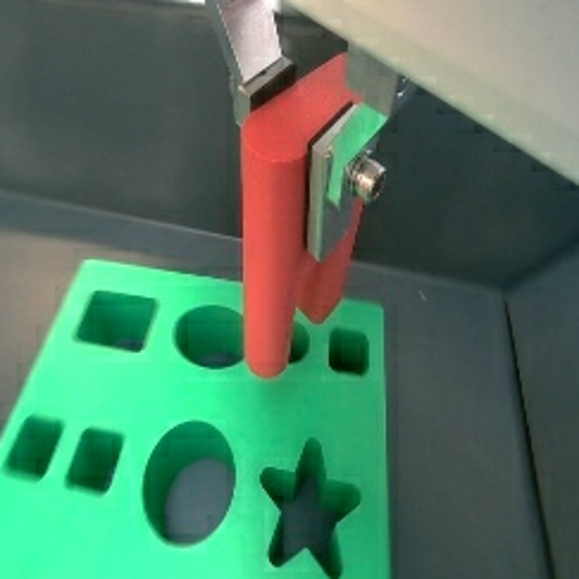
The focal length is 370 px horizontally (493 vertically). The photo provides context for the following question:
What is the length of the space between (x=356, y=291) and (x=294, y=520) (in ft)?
0.517

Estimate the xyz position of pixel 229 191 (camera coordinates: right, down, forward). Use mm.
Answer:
(-55, -68, 342)

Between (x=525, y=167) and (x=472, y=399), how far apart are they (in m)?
0.137

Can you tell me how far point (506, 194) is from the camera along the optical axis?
0.295 metres

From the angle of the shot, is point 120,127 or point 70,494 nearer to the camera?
point 70,494

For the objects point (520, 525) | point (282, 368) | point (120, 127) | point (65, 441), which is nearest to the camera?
point (282, 368)

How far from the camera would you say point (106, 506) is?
201 millimetres

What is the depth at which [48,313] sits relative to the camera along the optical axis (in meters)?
0.317

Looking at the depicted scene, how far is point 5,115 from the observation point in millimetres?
338

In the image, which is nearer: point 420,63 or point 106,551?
point 420,63

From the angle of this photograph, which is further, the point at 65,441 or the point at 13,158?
the point at 13,158

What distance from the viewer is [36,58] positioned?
303mm

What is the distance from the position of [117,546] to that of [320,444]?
4.62 inches

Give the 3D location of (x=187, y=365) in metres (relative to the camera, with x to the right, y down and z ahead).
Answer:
(-0.068, 0.038, 0.243)

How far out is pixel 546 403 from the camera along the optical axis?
0.897 feet

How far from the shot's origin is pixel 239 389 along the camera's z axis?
0.776 ft

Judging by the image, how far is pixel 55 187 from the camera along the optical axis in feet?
1.228

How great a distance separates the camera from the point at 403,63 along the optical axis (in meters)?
0.074

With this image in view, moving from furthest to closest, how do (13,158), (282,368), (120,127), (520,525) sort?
(13,158)
(120,127)
(520,525)
(282,368)

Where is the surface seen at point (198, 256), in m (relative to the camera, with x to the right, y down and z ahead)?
(-0.086, -0.024, 0.352)

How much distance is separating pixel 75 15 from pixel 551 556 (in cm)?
43.8

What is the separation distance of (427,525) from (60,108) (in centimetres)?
39.1

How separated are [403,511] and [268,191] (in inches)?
8.21
